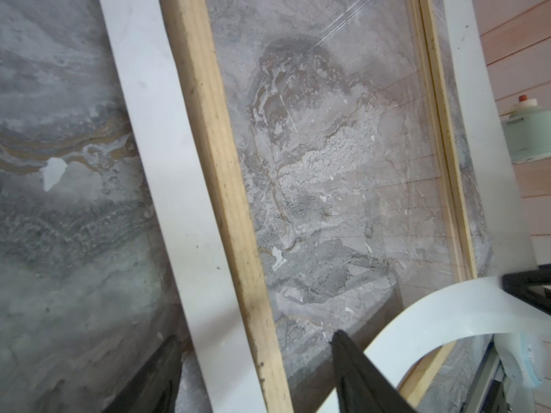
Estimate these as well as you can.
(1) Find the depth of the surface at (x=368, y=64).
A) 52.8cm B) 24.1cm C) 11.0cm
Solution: B
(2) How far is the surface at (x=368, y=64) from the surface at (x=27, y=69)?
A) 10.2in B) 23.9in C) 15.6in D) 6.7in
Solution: A
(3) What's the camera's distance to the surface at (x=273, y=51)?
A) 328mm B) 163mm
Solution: B
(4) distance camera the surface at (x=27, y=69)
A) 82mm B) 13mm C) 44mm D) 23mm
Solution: A
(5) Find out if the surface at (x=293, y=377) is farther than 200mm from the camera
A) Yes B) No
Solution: B
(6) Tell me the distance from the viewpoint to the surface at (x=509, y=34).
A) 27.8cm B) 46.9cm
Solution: B
